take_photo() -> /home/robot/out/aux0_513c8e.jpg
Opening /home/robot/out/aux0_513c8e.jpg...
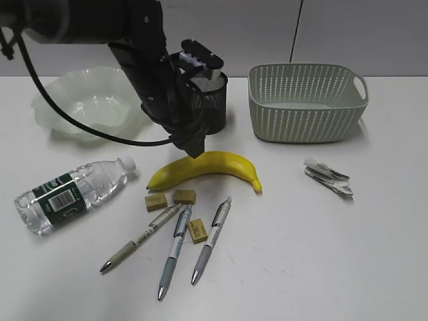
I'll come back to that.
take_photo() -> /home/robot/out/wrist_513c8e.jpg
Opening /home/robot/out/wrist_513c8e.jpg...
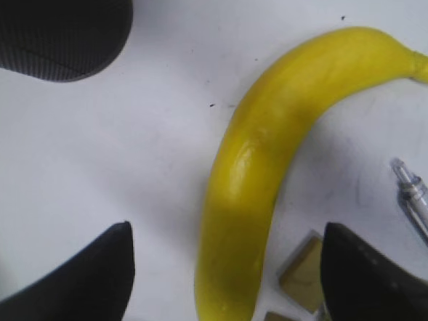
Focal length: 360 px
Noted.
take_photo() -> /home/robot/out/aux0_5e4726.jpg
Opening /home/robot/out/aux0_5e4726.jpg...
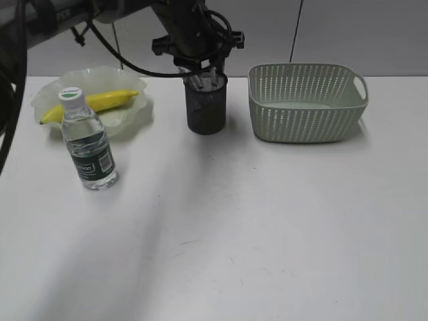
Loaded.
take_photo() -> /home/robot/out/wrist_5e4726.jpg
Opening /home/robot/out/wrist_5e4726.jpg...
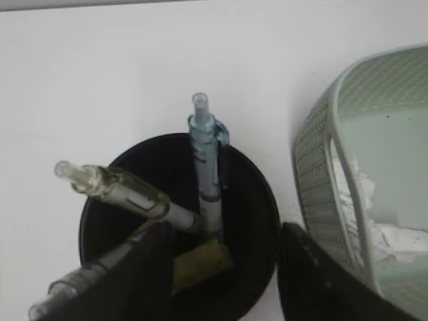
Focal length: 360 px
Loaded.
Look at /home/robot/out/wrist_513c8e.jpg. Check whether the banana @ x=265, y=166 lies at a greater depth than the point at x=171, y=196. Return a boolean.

False

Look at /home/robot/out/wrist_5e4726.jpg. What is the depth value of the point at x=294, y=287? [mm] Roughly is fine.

101 mm

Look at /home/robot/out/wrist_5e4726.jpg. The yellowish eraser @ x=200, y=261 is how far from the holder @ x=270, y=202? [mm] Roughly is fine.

55 mm

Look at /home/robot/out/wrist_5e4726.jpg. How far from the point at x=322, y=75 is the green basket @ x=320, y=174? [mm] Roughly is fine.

116 mm

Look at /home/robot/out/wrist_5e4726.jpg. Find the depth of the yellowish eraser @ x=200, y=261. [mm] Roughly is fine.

188 mm

